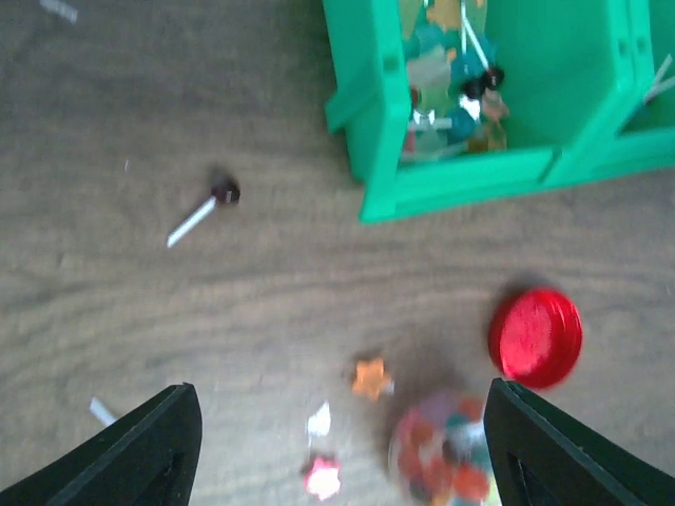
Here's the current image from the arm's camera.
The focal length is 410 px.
### I'd like to know the distance between the surface at [228, 259] and the surface at [519, 368]. (in centimetres) Tell me briefly.
Taking depth into account, the surface at [228, 259] and the surface at [519, 368] are 19.3 centimeters apart.

### Find the distance between the surface at [641, 381] and the camera. (in centimetres) Tell me briefly.
The camera sees the surface at [641, 381] at a depth of 30.2 centimeters.

### What depth does the camera see the surface at [519, 368] at? (in centimetres) Tell me briefly.
The estimated depth of the surface at [519, 368] from the camera is 26.4 centimeters.

### What is the distance between the camera and the surface at [428, 194]? (in centimetres) Tell me briefly.
From where the picture was taken, the surface at [428, 194] is about 19.9 centimeters away.

### Please verify whether the lens is less than 4 centimeters from the surface at [510, 405]. Yes or no?
No

### Along the viewing direction, how far away is the surface at [6, 150]? (in centimetres) Tell me briefly.
The surface at [6, 150] sits 17.8 centimeters from the camera.

### Q: distance between the surface at [428, 194] and the surface at [510, 405]? (in centimetres) Tell me briefly.
The surface at [428, 194] and the surface at [510, 405] sit about 13.2 centimeters from each other.

